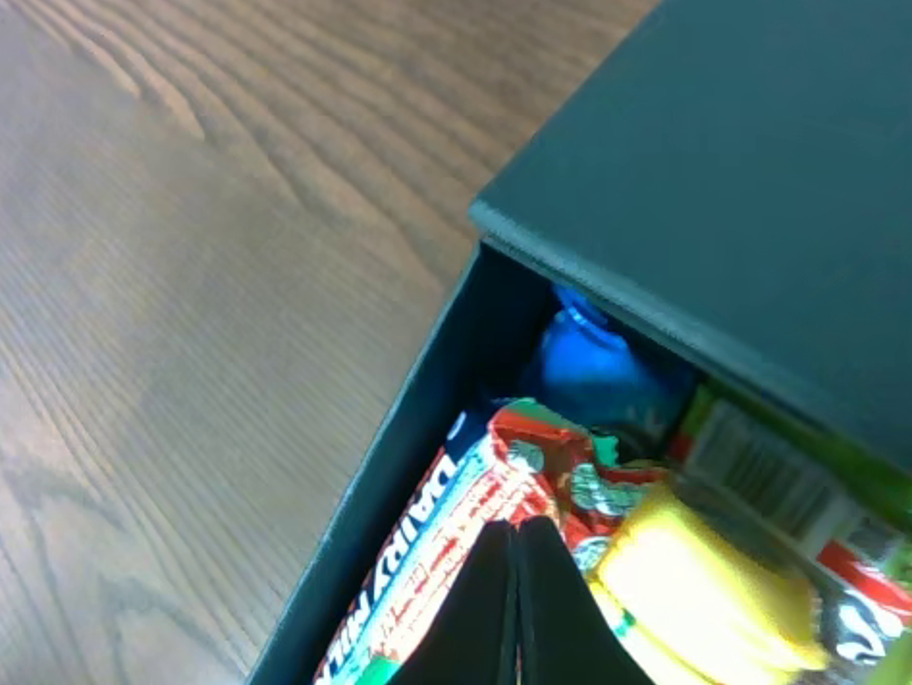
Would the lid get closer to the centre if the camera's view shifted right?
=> yes
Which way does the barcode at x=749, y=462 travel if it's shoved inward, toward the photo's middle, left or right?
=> left
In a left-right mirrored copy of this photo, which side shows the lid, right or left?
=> left
